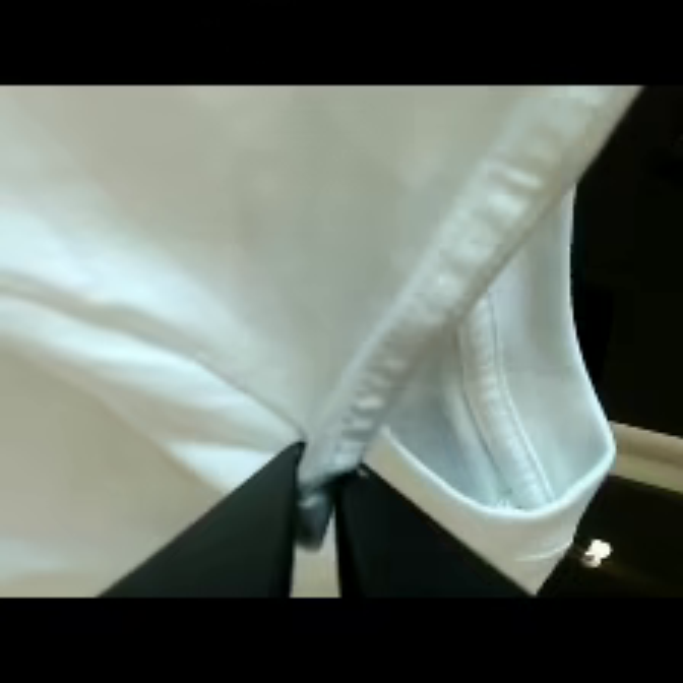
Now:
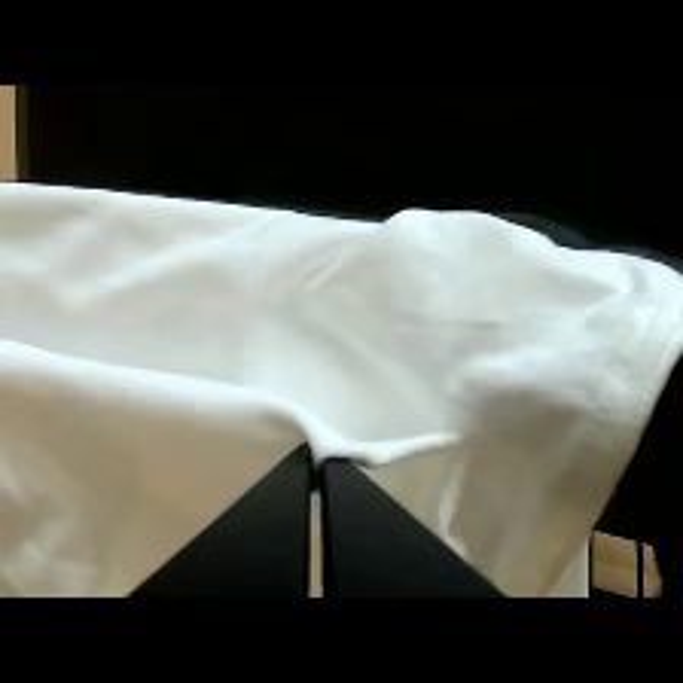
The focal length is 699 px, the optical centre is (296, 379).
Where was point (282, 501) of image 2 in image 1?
on the gripper
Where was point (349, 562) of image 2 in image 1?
on the gripper
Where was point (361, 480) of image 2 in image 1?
on the gripper
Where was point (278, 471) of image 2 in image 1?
on the gripper
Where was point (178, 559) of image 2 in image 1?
on the gripper
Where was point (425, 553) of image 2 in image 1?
on the gripper
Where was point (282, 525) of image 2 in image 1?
on the gripper
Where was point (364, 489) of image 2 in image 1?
on the gripper
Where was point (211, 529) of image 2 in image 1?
on the gripper
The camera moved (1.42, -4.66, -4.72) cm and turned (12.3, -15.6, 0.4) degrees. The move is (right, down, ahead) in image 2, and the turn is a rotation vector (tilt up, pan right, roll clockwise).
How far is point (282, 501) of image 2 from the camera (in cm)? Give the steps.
Same point in image 1: it moves with the camera, so can't triangulate
Depth: about 13.1 cm
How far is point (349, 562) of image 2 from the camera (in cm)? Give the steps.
Same point in image 1: it moves with the camera, so can't triangulate
Depth: about 11.0 cm
